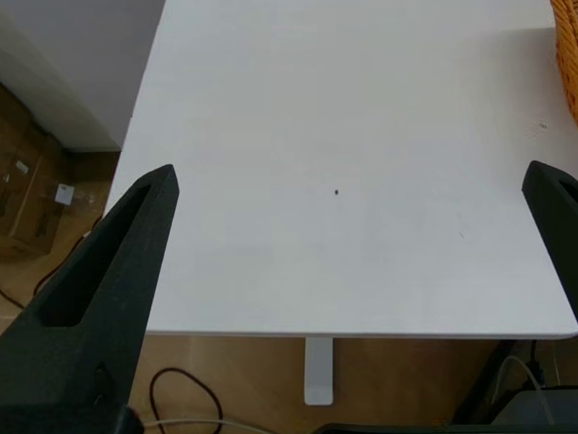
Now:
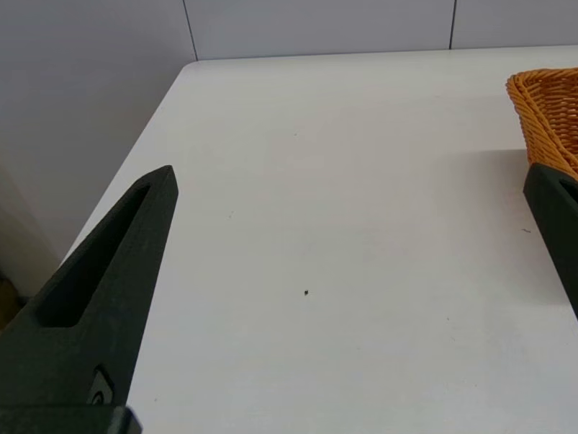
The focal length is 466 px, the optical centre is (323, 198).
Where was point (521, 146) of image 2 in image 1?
[553, 23]
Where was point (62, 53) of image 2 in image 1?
out of view
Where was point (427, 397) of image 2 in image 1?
[438, 284]
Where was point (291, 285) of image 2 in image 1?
[322, 185]
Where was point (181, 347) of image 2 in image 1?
[235, 243]
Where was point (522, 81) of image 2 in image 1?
out of view
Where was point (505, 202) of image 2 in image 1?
[527, 92]
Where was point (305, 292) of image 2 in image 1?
[335, 191]
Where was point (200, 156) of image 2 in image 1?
[224, 42]
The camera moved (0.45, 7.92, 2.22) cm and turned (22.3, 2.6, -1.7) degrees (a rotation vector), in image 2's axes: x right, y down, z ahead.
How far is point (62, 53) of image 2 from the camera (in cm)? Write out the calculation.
Same point in image 1: out of view, so can't triangulate
Depth: about 74.1 cm
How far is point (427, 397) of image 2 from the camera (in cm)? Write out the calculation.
Same point in image 1: (438, 284)
Lens distortion: small
Corrected for the turn = (438, 284) rotated by (-22.3, -2.6, 1.7) degrees = (427, 499)
Shift in y = 499 - 397 = 102 px
Pixels from centre = 499 - 198 = 301 px
Depth = (focal length * move down - pixels from centre * move ahead) / shift = (466 * 7.92 - 301 * 2.22) / 102 = (3690.72 - 668.22) / 102 = 3022.5 / 102 = 29.6 cm
